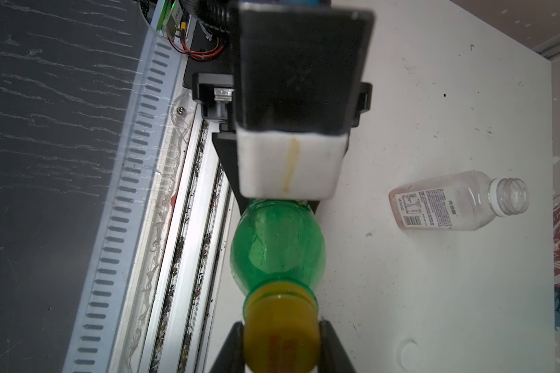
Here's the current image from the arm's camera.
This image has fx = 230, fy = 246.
Which of the yellow cap at (282, 330) or the green bottle at (277, 247) leaves more empty space between itself and the bottom of the image?

the green bottle

In top-left-origin pixel coordinates, would checking whether the y of the green bottle at (277, 247) exceeds the y of the yellow cap at (282, 330) return true?

no

